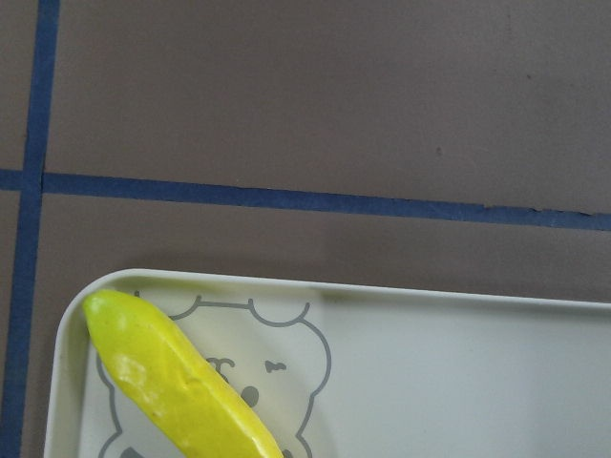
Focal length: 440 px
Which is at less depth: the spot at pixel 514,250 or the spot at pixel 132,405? The spot at pixel 132,405.
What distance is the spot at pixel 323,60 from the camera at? 237 mm.
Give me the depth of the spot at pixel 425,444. 233 mm.
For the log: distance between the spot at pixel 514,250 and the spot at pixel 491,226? 19 mm.
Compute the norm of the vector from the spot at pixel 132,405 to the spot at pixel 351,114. 184 mm.
